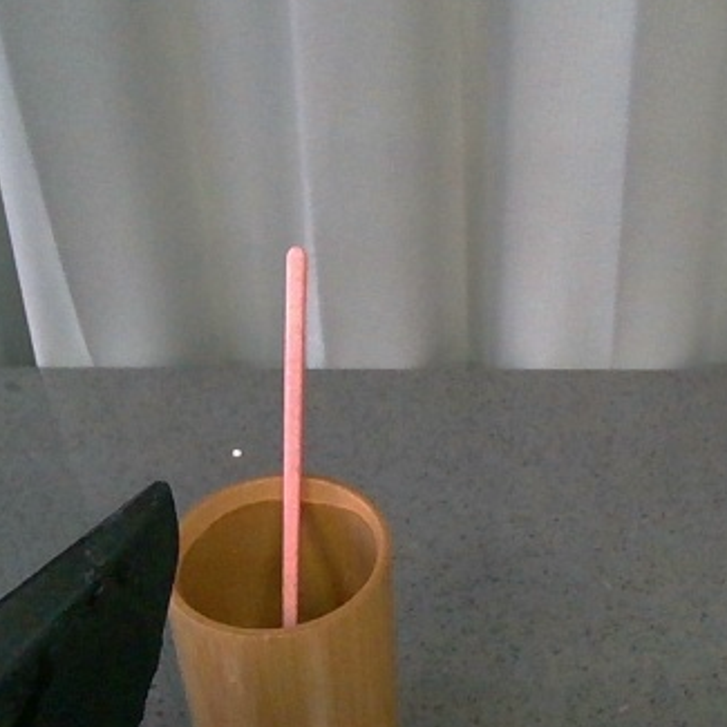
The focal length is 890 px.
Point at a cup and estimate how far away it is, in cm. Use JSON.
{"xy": [289, 705], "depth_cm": 30.2}
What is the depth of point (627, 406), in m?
0.616
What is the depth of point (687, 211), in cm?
60.6
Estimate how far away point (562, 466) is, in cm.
56.0
